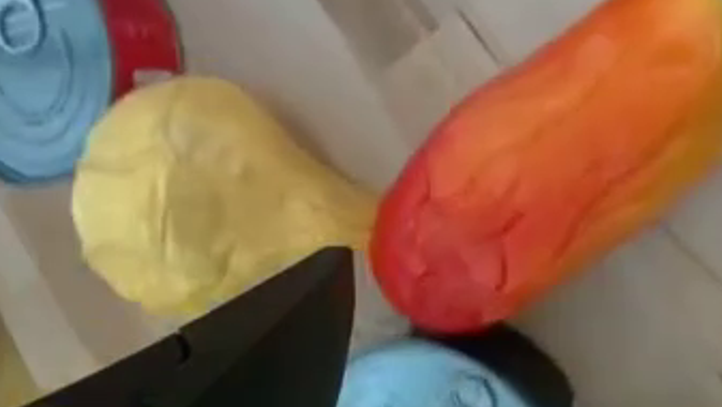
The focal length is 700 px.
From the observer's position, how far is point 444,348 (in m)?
0.20

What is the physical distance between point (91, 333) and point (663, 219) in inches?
9.28

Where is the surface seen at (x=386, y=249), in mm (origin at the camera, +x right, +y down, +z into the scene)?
(8, 12, 187)

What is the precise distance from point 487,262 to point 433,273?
0.02 meters

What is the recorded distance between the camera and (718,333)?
187 millimetres

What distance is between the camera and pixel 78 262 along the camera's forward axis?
0.31m

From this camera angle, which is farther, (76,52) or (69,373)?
(69,373)

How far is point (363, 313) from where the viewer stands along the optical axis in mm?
244

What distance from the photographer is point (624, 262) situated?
0.20m

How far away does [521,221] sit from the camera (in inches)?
6.17

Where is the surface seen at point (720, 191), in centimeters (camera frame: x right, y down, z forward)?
(10.0, -0.3, 18.0)

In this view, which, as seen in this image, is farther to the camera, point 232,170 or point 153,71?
point 153,71

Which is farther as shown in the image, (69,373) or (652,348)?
(69,373)

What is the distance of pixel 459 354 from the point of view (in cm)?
19.5

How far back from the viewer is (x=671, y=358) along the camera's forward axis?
0.640ft

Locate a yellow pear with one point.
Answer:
(206, 219)

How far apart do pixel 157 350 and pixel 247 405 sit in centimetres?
1.1

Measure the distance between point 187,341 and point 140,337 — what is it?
0.770 feet
